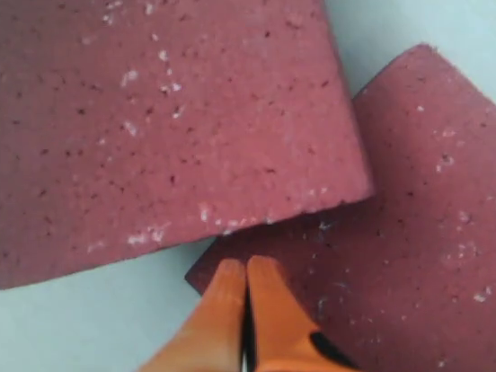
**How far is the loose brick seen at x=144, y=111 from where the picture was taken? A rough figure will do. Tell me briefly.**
It's roughly 11cm from the lens.

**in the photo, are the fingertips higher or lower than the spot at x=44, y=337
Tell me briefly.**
In the photo, the fingertips appear higher than the spot at x=44, y=337.

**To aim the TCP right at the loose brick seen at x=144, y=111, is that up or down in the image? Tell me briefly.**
The gripper should go up.

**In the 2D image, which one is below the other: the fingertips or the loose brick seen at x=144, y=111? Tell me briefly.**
The fingertips appear below the loose brick seen at x=144, y=111 in the 2D image.

